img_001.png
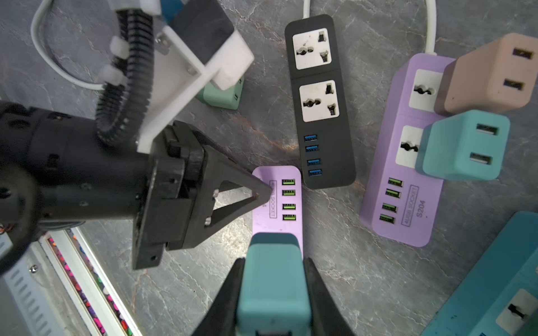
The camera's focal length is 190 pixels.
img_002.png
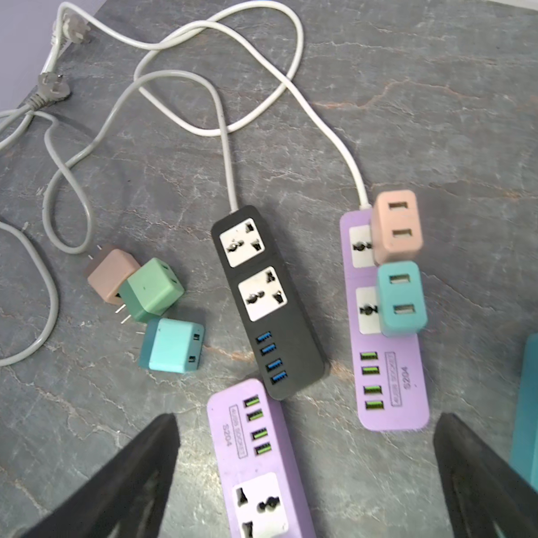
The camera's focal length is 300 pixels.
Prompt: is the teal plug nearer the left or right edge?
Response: Left.

